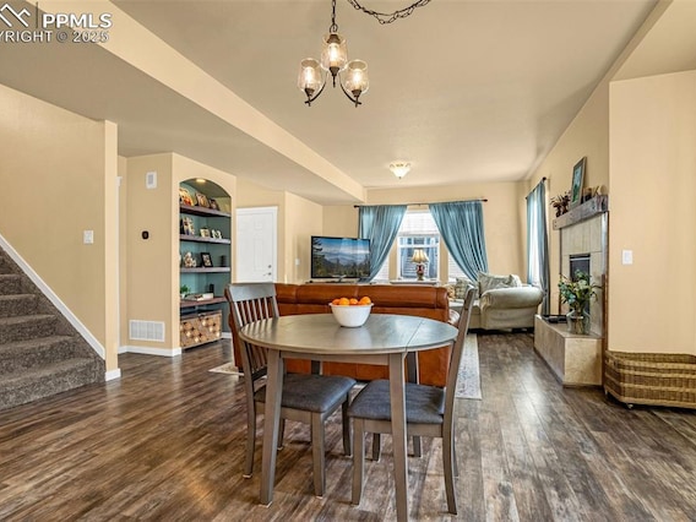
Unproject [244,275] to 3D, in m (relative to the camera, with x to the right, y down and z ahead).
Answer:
(-1.94, 0.26, 7.16)

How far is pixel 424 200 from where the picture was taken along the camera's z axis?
7.70m

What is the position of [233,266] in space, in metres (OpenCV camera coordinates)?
(-1.72, 0.08, 5.72)

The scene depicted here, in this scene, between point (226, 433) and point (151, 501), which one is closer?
point (151, 501)

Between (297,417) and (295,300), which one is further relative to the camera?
(295,300)

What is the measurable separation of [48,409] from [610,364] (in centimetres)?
427

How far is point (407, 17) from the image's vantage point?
2.42 metres

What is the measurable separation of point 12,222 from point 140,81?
2.41 meters

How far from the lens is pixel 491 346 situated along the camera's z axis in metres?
4.95

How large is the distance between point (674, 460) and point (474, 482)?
118 centimetres

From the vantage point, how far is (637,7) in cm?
231

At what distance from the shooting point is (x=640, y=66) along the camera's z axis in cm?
284

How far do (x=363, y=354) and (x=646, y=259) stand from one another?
9.32 feet

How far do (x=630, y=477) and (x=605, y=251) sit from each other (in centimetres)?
186

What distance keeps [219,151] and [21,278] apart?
2.34 metres

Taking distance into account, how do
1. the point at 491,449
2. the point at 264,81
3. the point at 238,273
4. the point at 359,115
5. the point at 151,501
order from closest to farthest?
the point at 151,501, the point at 491,449, the point at 264,81, the point at 359,115, the point at 238,273

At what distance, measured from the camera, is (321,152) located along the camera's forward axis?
17.6 ft

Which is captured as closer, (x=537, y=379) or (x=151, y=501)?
(x=151, y=501)

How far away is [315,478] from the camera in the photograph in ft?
5.78

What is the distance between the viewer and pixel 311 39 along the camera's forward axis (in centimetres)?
266

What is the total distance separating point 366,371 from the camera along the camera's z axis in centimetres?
322

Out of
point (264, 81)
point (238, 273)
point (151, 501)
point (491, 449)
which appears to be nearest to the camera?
point (151, 501)

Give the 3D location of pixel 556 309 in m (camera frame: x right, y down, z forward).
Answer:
(2.68, 0.62, 4.86)
